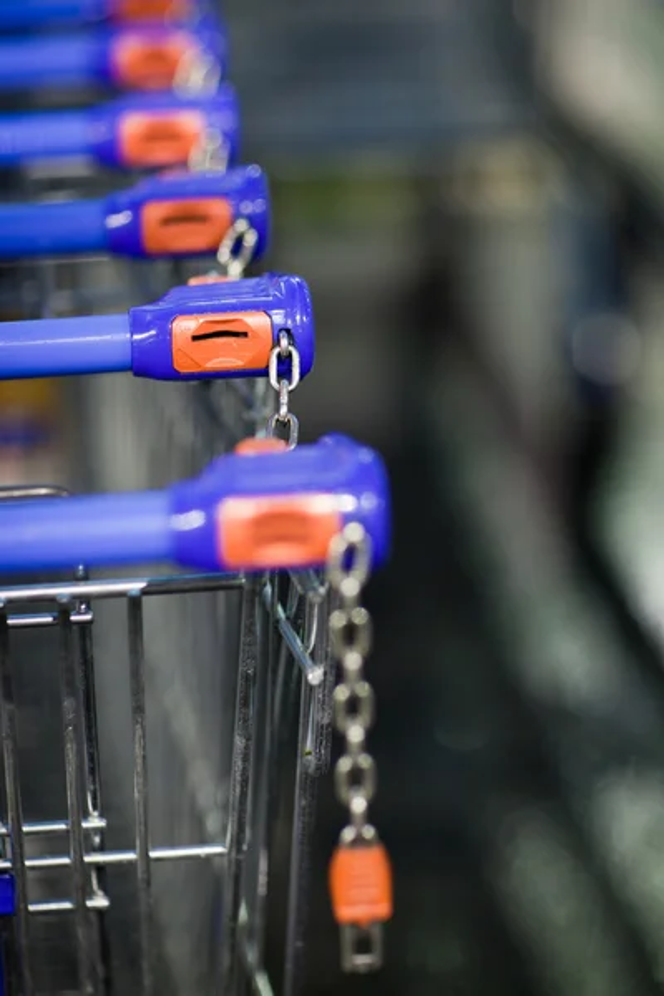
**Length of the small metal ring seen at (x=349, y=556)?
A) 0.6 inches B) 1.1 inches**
B) 1.1 inches

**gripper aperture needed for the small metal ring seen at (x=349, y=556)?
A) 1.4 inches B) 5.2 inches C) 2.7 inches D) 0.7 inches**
D) 0.7 inches

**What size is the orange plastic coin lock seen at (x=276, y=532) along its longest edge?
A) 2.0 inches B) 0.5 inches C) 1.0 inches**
A) 2.0 inches

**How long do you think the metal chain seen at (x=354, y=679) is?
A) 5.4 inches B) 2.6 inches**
A) 5.4 inches

